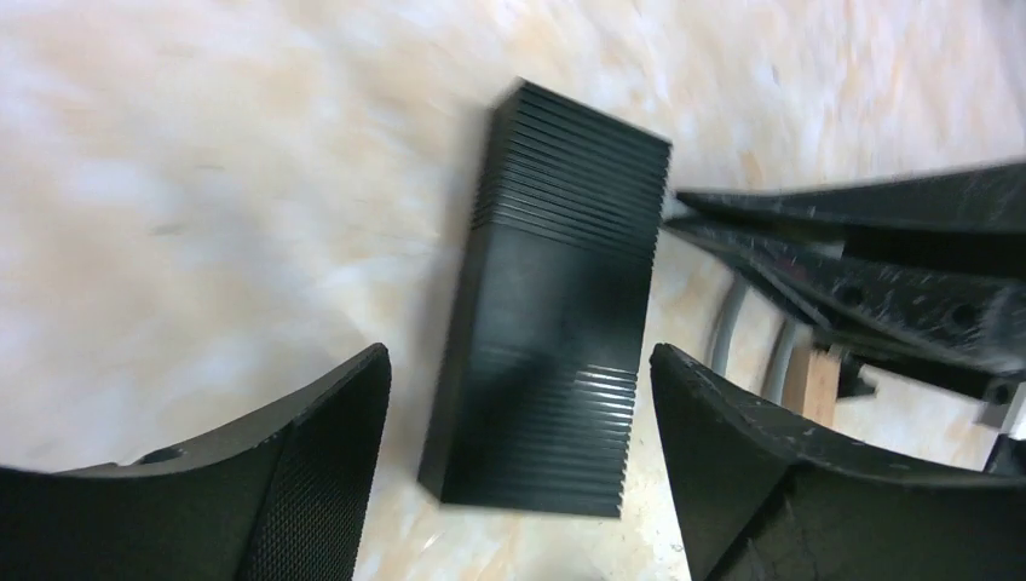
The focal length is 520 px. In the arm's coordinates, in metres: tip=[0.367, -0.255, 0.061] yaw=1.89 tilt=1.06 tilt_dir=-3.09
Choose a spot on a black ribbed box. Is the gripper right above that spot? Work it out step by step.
Black ribbed box: pixel (529, 432)
Going straight down, the gripper lands at: (496, 358)
Error right in the picture ≈ 0.013 m
Error up in the picture ≈ -0.023 m
Picture right, in the arm's axes = (cos(yaw), sin(yaw)) = (cos(1.89), sin(1.89)) = (-0.314, 0.949)
Picture up, in the arm's axes = (-sin(yaw), cos(yaw)) = (-0.949, -0.314)
Move = error right × picture right + error up × picture up = 0.013 × (-0.314, 0.949) + (-0.023) × (-0.949, -0.314) = (0.018, 0.020) m
Target = tip + move = (0.367, -0.255) + (0.018, 0.020) = (0.385, -0.235) m
Length of the move = √(0.018² + 0.020²) = 0.027 m
Lined up (within 0.02 m)? 0.027 ≥ 0.02, so no
